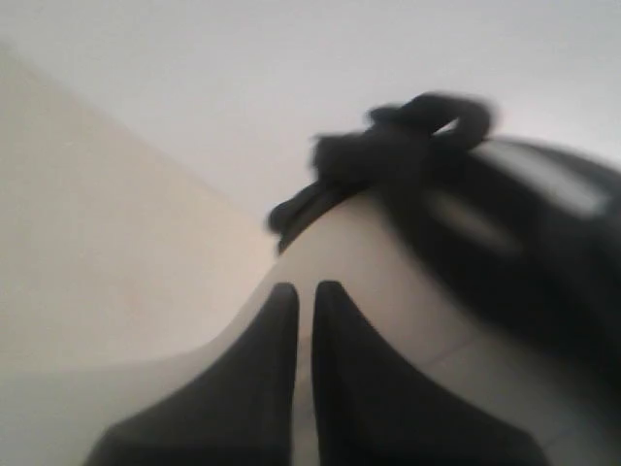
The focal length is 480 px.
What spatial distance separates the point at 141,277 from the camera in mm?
537

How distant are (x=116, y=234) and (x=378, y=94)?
38.9cm

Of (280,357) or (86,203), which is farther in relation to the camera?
(86,203)

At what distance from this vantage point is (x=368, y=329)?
3.56 inches

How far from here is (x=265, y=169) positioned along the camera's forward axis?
78.0cm

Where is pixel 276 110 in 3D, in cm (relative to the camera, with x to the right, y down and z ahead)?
(-4.5, -14.0, 66.1)

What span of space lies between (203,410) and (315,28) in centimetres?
54.7

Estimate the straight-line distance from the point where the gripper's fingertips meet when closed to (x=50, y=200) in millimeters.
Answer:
428

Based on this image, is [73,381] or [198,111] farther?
[198,111]

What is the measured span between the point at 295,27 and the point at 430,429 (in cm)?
54.7

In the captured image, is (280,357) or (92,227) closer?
(280,357)

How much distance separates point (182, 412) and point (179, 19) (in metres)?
0.519

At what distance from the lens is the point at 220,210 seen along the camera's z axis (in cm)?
86.8

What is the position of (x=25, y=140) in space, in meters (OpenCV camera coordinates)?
(-0.278, -0.070, 0.474)

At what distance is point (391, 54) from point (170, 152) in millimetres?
339

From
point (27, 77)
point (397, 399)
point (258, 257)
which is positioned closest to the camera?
point (397, 399)

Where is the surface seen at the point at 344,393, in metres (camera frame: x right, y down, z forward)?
(0.005, 0.026, 0.068)

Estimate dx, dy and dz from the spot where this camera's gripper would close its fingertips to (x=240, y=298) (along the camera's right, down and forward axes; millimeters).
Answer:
(-110, 106, 638)

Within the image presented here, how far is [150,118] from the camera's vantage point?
63.1cm

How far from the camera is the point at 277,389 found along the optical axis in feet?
0.224

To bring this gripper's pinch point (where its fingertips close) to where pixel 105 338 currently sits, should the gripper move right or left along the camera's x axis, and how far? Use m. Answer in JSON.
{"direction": "left", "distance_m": 0.186}

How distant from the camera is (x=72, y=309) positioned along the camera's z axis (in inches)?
16.46

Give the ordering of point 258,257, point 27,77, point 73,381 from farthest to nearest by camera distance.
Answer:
point 258,257, point 27,77, point 73,381

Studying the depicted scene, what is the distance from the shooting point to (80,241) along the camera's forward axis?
18.65 inches

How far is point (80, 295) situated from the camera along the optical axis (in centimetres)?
43.5

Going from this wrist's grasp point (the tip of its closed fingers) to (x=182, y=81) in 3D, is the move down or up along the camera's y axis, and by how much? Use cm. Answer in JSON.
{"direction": "up", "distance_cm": 19.1}

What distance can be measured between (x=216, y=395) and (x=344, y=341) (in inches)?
1.08
